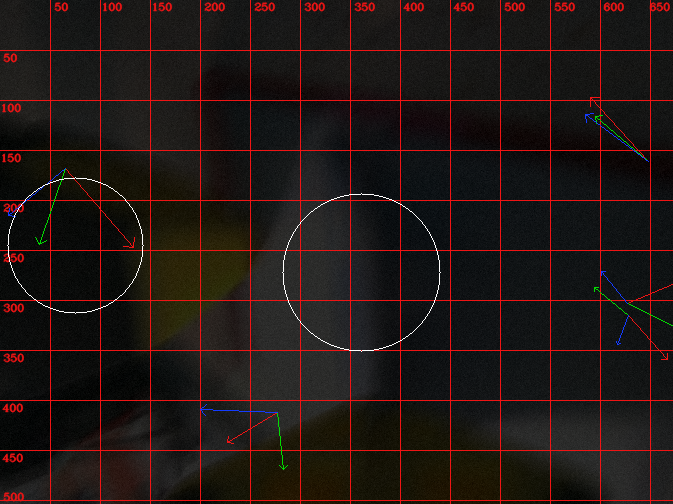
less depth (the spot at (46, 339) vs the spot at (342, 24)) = spot at (342, 24)
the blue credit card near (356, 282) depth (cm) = 12.7
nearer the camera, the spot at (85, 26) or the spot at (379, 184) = spot at (379, 184)
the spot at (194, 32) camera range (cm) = 15.9
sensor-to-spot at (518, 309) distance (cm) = 9.5
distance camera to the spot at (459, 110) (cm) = 9.3
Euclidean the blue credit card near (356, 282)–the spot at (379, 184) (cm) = 2.7
